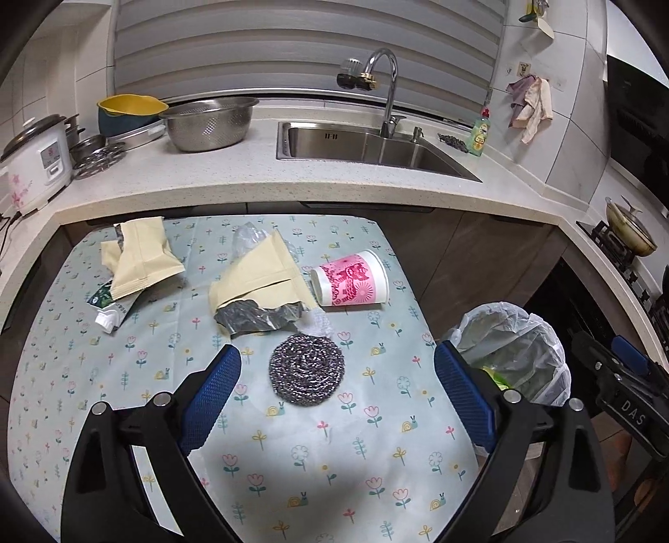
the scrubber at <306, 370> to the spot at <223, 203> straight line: 37.3 centimeters.
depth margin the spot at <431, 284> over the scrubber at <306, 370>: 53.4 centimeters.
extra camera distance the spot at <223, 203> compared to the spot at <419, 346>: 15.7 centimeters.
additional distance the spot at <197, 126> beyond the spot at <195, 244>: 7.8 centimeters.
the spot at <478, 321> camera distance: 36.6 centimeters.
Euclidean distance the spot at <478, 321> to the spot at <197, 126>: 69.9 centimeters.
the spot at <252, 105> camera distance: 53.0 centimeters.
